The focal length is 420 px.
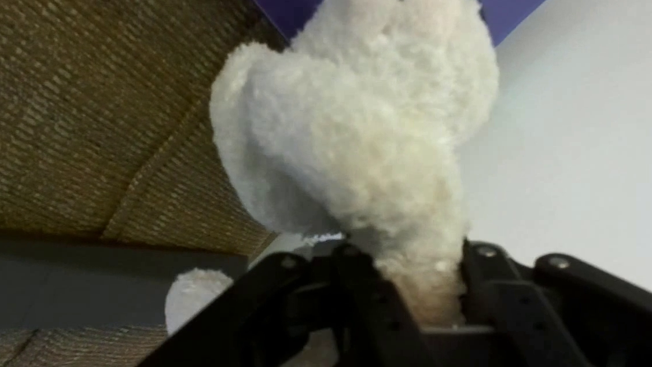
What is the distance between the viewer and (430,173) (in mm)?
128

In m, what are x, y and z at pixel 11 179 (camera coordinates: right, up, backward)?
(-0.127, 0.002, -0.168)

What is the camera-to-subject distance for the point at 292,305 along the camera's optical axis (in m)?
0.114

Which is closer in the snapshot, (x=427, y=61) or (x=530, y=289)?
(x=530, y=289)

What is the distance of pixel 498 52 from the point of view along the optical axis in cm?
32.4

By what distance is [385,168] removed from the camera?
0.123 meters

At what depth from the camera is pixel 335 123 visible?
123 millimetres

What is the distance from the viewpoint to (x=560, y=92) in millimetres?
312

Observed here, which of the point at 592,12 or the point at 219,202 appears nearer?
the point at 219,202

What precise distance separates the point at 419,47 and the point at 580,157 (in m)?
0.233

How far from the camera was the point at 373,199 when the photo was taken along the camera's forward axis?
12.4 cm

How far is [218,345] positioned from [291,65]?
85mm

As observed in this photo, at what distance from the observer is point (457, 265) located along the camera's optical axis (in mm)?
133

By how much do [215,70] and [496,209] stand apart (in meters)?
0.232

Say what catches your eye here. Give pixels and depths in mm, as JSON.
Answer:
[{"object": "cushion", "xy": [69, 112], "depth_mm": 166}, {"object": "toy", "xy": [382, 135], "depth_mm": 124}]

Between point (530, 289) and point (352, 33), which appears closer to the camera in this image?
point (530, 289)

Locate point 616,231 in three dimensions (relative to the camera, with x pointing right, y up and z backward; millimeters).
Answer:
(198, -33, -294)
